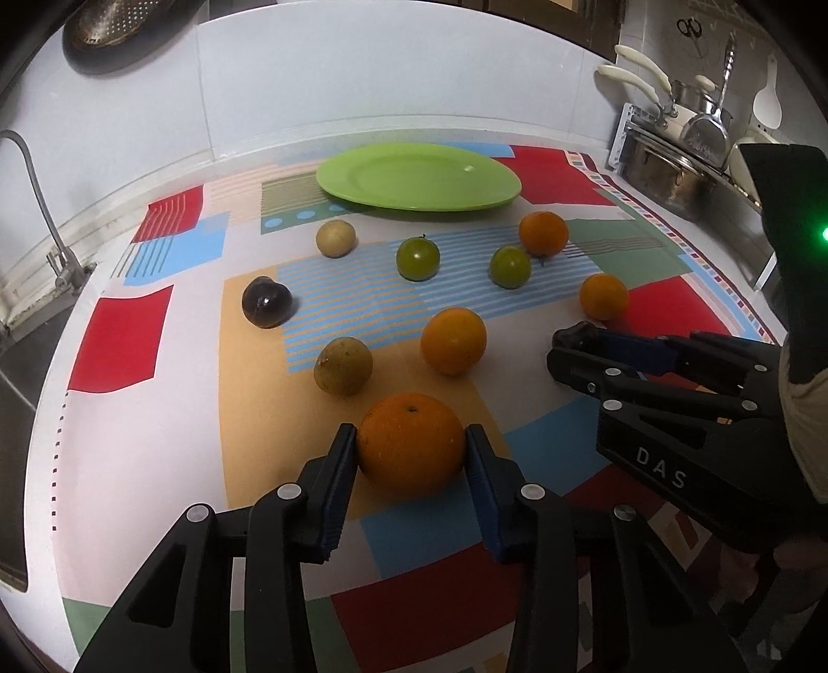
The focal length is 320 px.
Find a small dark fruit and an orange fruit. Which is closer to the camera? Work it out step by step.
Small dark fruit: at (265, 300), depth: about 16.1 cm
Orange fruit: at (409, 438), depth: about 9.4 cm
Comparison: 9.4 < 16.1
Closer to the camera: orange fruit
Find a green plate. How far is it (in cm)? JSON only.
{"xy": [401, 176], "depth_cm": 31.8}
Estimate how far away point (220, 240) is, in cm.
24.1
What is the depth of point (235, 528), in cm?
6.1
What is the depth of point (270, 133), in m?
0.309
